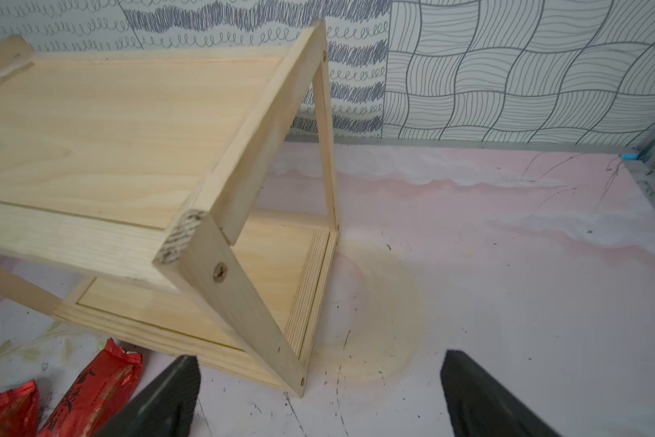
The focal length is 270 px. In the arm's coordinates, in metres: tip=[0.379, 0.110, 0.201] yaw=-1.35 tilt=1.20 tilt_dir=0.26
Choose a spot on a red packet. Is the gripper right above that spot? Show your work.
Red packet: pixel (0, 430)
Spot straight below the gripper: (339, 431)
Offset right in the picture: about -0.302 m
Offset up in the picture: about -0.001 m
Picture right, in the arm's axes = (cos(yaw), sin(yaw)) = (cos(-1.35), sin(-1.35)) = (0.219, -0.976)
Picture up, in the arm's axes = (-sin(yaw), cos(yaw)) = (0.976, 0.219)
Move = offset right * picture right + offset up * picture up = -0.302 * (0.219, -0.976) + (-0.001) * (0.976, 0.219) = (-0.067, 0.295) m
Target = tip + move = (0.379, 0.110) + (-0.067, 0.295) = (0.312, 0.405) m
Length of the move = sqrt((-0.067)^2 + 0.295^2) = 0.303 m
Lined up (within 0.02 m)? 0.303 >= 0.02, so no
